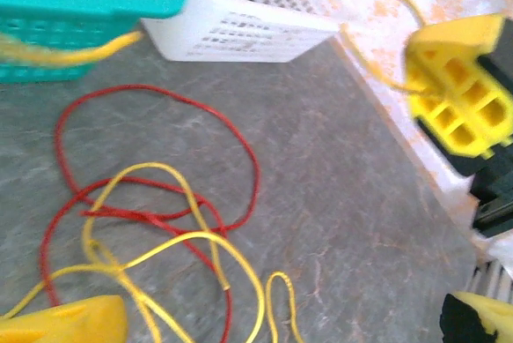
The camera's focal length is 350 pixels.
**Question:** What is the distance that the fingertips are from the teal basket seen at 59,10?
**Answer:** ~166 mm

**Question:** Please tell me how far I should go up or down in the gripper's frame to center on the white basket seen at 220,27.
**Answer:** up: 63 mm

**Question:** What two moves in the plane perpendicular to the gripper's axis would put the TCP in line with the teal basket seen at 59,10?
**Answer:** left: 103 mm / up: 75 mm

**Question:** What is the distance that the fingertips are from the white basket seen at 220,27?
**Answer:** ~260 mm

